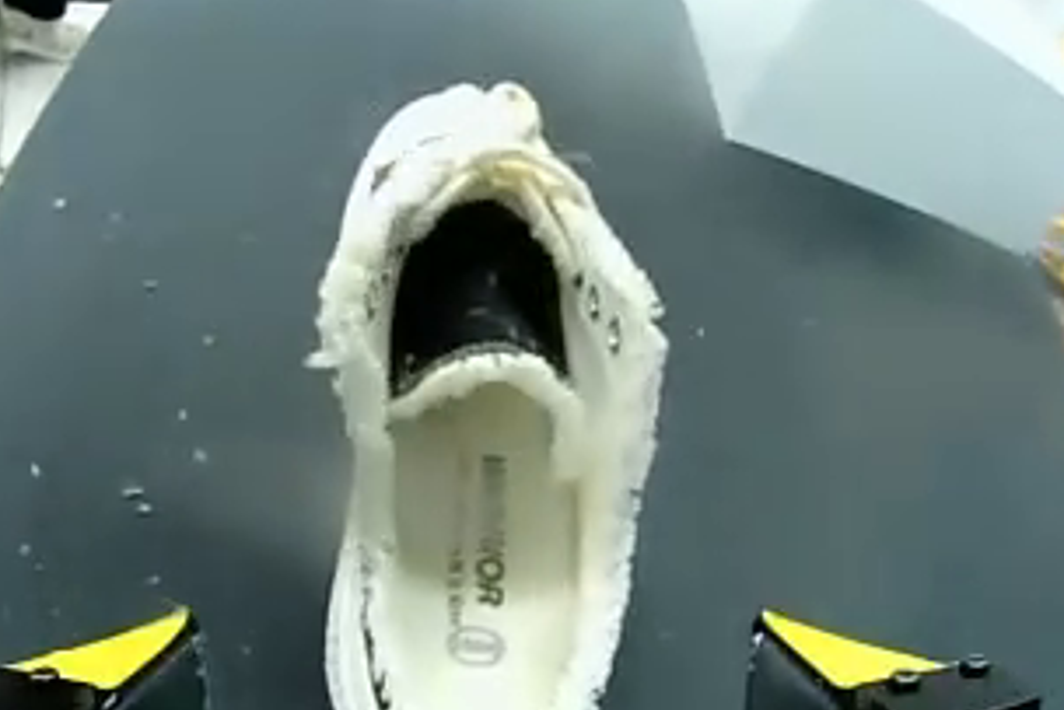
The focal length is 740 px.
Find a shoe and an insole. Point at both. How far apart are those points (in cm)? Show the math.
Shoe: at (491, 337), depth ~ 19.6 cm
Insole: at (474, 599), depth ~ 21.6 cm
Difference in the image plane ~ 7.8 cm
Depth difference = 21.6 - 19.6 = 2.0 cm
Total distance = sqrt(difference in the image plane**2 + depth difference**2) = sqrt(7.8**2 + 2.0**2) = 8.1 cm
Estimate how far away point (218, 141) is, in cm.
31.4
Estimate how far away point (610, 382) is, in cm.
19.9
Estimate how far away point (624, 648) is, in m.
0.240
